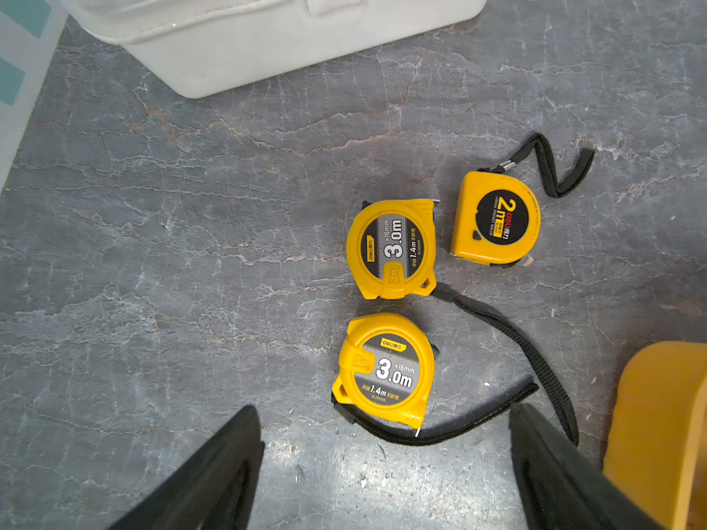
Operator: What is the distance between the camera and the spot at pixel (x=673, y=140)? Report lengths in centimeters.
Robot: 20.6 cm
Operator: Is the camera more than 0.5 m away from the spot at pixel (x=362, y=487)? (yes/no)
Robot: no
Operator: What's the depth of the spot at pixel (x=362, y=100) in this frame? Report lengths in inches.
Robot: 8.8 in
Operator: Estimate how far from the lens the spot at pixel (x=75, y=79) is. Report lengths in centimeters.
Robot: 23.9 cm
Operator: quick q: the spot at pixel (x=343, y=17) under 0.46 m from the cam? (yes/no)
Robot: yes
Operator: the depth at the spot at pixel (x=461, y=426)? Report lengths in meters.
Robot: 0.205 m
